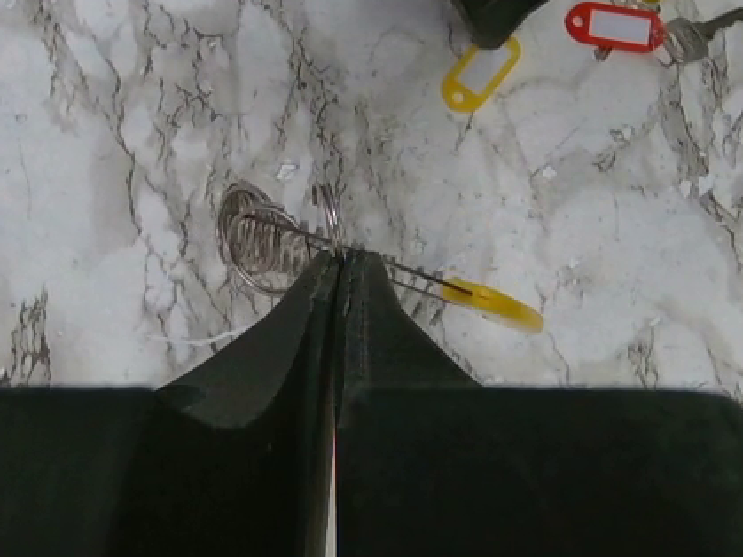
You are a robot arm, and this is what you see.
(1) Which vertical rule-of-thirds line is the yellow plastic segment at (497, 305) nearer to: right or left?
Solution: Right.
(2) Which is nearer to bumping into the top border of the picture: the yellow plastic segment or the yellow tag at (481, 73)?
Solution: The yellow tag.
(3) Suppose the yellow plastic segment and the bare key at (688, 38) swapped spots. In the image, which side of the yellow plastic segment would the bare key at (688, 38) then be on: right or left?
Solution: Left.
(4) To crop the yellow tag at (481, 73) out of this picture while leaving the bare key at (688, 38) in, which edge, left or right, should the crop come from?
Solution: Left.
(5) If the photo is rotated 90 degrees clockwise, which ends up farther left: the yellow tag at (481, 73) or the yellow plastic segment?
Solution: The yellow plastic segment.
